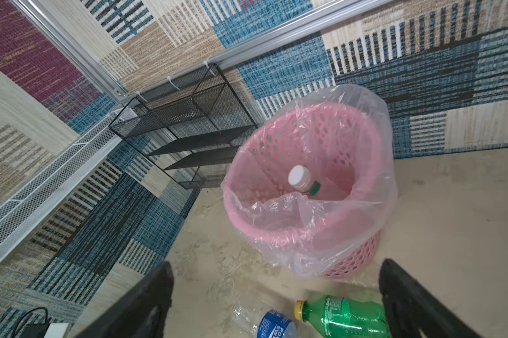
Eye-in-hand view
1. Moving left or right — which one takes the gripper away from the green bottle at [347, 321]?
left
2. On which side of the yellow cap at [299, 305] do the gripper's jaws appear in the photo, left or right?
left
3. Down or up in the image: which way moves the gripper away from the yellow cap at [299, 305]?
up
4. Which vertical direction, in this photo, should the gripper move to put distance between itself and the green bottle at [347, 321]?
up
